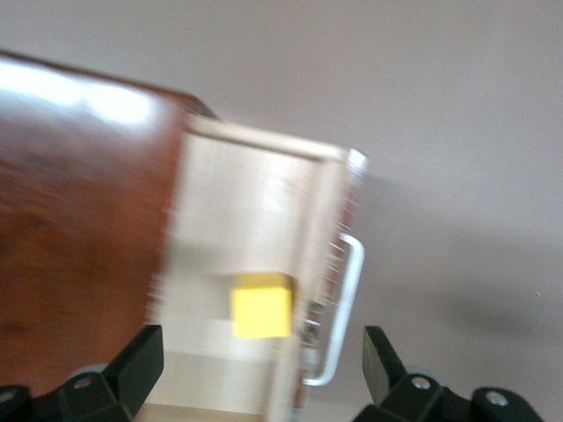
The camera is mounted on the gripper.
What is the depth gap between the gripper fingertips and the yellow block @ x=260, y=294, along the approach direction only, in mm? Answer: 136 millimetres
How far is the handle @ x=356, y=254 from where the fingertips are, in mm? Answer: 350 millimetres
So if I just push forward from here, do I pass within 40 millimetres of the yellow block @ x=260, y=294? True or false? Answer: True
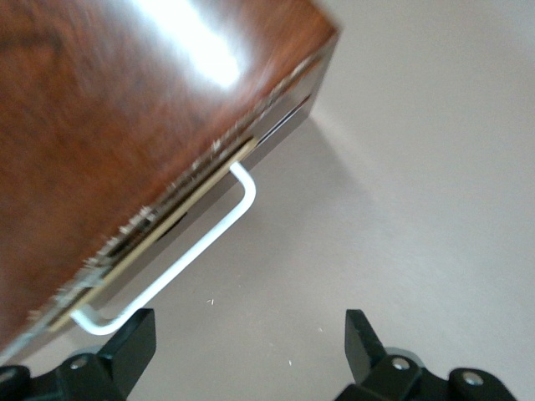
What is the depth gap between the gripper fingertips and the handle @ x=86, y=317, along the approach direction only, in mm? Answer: 70 millimetres
